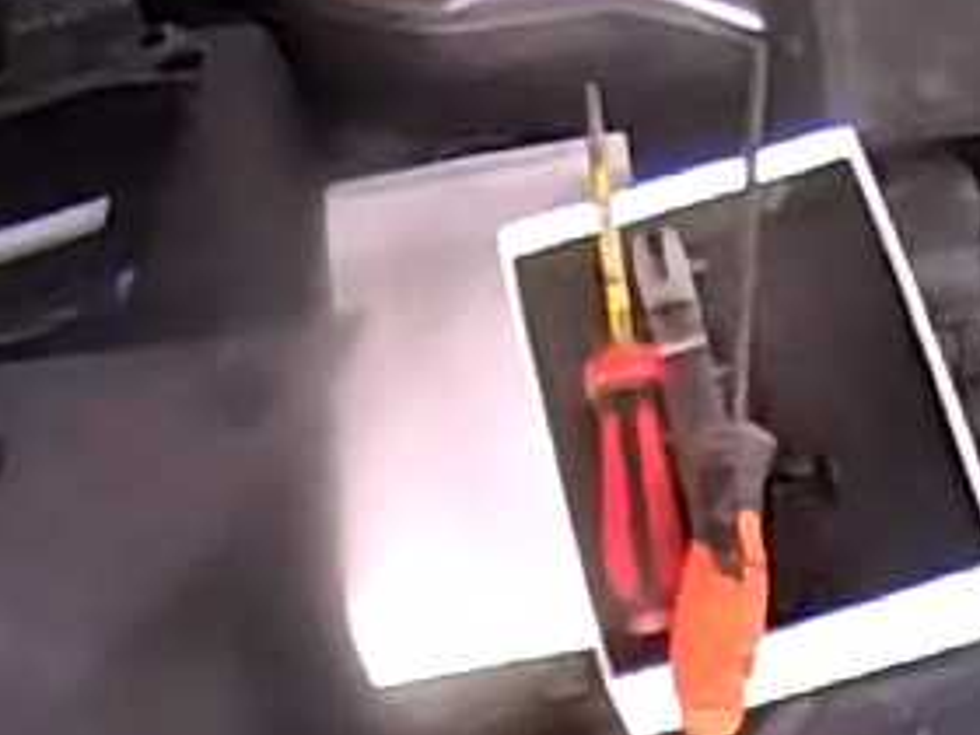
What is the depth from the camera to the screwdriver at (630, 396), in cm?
72.1
